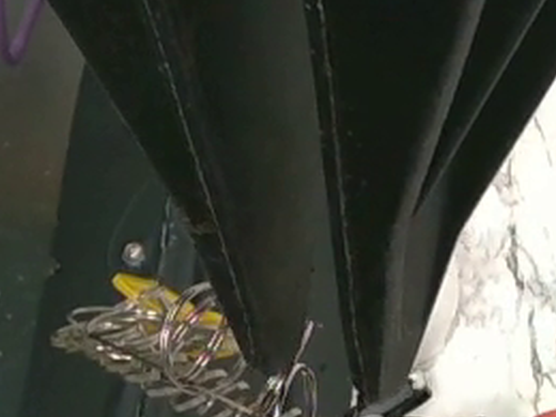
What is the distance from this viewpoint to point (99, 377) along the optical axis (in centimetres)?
39.9

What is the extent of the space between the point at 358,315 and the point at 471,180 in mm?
31

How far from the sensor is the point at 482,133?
12.8 cm

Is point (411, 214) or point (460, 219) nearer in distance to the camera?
point (411, 214)

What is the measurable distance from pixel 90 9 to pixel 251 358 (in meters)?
0.058

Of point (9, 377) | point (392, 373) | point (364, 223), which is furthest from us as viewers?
point (9, 377)

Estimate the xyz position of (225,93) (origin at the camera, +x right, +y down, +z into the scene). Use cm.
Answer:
(-0.6, -1.4, 10.6)

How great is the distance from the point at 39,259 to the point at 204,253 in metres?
0.337

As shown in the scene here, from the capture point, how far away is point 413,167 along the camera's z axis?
0.310 ft

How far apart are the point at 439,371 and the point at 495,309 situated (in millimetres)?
37

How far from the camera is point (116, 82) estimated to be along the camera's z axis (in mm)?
103

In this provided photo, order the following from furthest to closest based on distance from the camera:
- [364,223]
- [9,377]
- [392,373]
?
[9,377]
[392,373]
[364,223]

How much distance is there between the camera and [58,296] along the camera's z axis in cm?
42.4

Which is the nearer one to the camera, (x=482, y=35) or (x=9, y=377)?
(x=482, y=35)

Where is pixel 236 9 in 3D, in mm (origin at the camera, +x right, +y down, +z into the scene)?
(-5, -23, 105)

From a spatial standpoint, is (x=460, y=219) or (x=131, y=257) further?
(x=131, y=257)

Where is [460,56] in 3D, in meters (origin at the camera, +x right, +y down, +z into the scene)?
(0.018, -0.015, 0.085)

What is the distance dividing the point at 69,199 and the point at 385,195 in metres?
0.368

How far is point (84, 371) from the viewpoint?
1.320ft

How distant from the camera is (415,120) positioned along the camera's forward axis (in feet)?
0.293

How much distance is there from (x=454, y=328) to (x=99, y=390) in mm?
169

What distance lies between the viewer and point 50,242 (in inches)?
17.25

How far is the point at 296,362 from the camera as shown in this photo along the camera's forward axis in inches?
5.57
